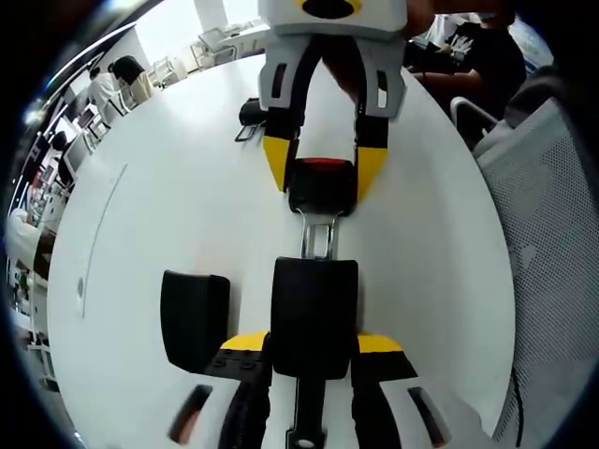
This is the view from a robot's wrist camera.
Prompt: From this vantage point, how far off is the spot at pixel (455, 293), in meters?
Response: 0.123 meters

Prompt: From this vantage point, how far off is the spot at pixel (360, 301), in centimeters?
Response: 12.9 centimeters

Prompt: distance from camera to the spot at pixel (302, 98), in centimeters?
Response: 12.0 centimeters

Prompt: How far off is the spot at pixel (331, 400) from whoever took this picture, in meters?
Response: 0.103 meters

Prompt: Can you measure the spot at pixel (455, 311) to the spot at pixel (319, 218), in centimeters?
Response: 13.4 centimeters

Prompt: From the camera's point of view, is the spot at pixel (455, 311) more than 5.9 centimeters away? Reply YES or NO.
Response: YES

